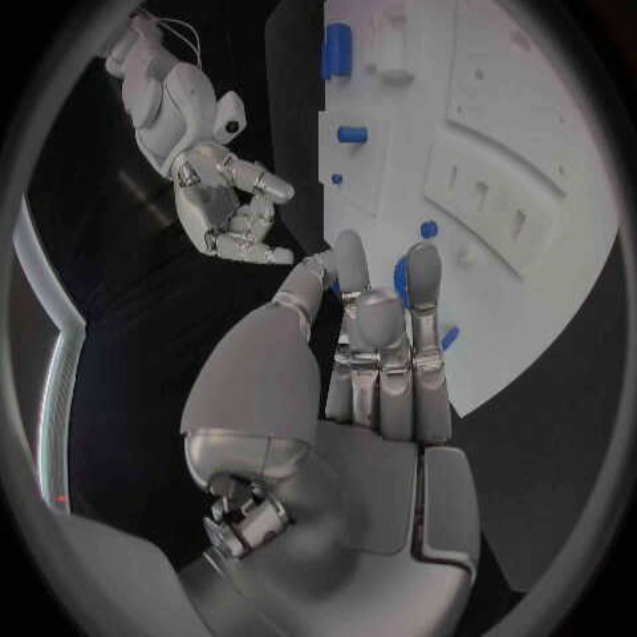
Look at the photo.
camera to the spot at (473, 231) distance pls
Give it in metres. Approx. 0.115 metres
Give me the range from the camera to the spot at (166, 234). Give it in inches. Approx. 45.9 inches
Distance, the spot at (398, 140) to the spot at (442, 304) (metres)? Approx. 0.153 metres
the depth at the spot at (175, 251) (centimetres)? Approx. 107.5 centimetres
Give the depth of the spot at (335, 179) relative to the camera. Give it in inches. Approx. 9.6 inches
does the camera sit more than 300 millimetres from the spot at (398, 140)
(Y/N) N
